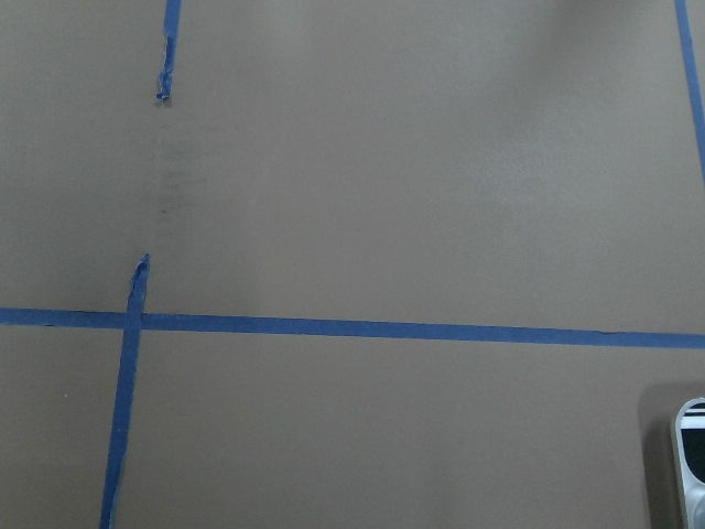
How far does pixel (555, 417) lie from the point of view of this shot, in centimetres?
About 32.6 cm from the camera.
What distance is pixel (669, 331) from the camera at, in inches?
Looks like 13.7 in.
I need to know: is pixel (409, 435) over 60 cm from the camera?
No.
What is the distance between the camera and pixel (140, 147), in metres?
Around 0.336 m.
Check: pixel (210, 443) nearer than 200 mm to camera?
No.
